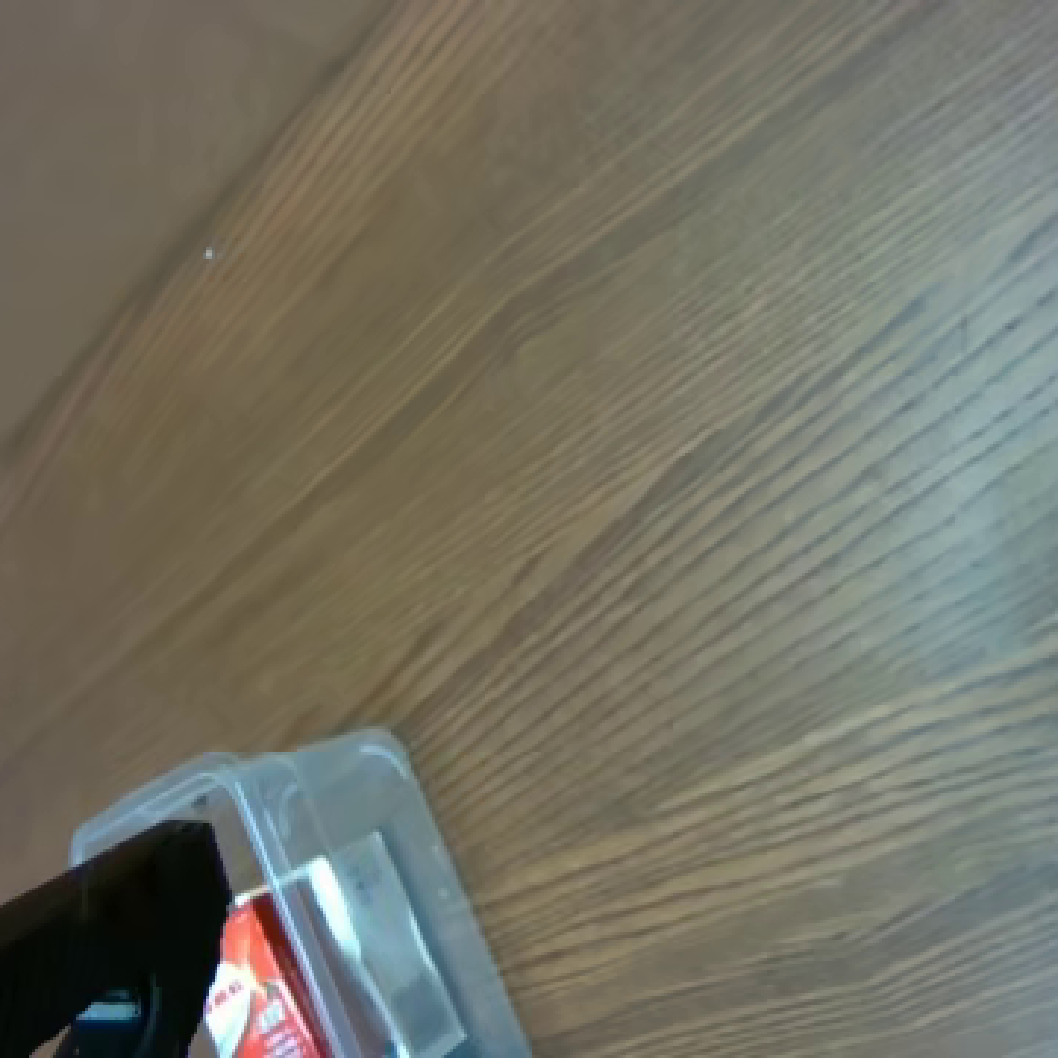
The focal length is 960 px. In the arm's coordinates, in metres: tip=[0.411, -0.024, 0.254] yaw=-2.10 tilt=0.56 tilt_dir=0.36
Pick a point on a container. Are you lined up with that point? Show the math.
Container: pixel (330, 841)
Spot straight below the gripper: (1005, 568)
Offset right in the picture: about -0.264 m
Offset up in the picture: about -0.129 m
Picture right, in the arm's axes = (cos(yaw), sin(yaw)) = (cos(-2.10), sin(-2.10)) = (-0.505, -0.863)
Picture up, in the arm's axes = (-sin(yaw), cos(yaw)) = (0.863, -0.505)
Move = offset right * picture right + offset up * picture up = -0.264 * (-0.505, -0.863) + (-0.129) * (0.863, -0.505) = (0.022, 0.293) m
Target = tip + move = (0.411, -0.024) + (0.022, 0.293) = (0.433, 0.269) m
Distance to move = sqrt(0.022^2 + 0.293^2) = 0.294 m
Lined up (within 0.02 m)? 0.294 >= 0.02, so no
